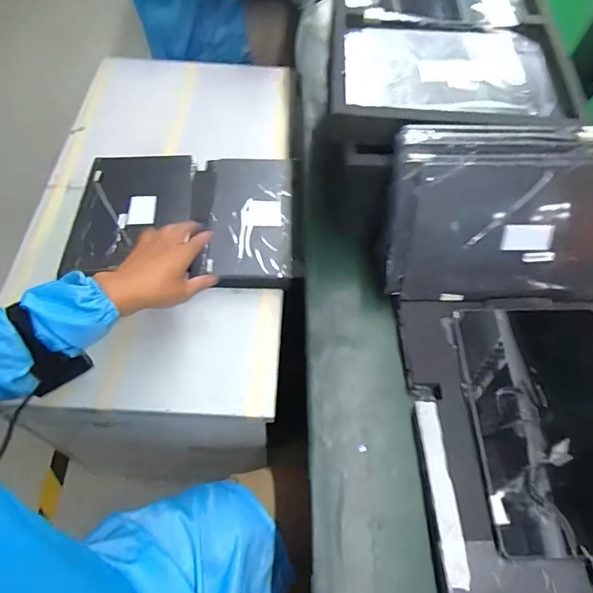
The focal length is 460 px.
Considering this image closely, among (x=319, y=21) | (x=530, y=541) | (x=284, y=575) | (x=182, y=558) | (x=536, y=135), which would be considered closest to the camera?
(x=530, y=541)

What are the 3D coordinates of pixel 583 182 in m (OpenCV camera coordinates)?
(0.301, -0.119, 0.485)

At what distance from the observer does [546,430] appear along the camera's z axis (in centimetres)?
74.4

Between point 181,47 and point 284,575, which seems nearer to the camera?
point 284,575

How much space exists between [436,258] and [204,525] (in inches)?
18.21

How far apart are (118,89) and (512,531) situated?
0.991 m

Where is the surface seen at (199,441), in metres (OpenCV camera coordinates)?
(-0.165, 0.249, 0.793)

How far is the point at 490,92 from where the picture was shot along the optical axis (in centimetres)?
56.6

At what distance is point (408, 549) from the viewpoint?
0.445 metres

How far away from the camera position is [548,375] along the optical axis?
510mm

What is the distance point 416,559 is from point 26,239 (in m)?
0.783

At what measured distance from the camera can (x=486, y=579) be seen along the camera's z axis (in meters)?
0.415

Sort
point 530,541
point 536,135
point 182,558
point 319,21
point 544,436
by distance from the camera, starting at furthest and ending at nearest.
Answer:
point 319,21 > point 544,436 > point 182,558 > point 536,135 > point 530,541

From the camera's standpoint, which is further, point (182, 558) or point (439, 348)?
point (182, 558)

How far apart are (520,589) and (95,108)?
3.302 feet

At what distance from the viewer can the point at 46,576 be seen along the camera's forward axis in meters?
0.360

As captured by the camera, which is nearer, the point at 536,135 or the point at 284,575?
the point at 536,135

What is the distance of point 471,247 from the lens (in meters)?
0.530

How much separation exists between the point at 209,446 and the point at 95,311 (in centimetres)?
41.2

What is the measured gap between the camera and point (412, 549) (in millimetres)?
445

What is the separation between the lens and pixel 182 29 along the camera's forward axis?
3.854ft

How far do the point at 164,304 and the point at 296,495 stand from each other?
1.146 ft

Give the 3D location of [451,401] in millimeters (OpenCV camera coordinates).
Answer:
(167, 113, 499)
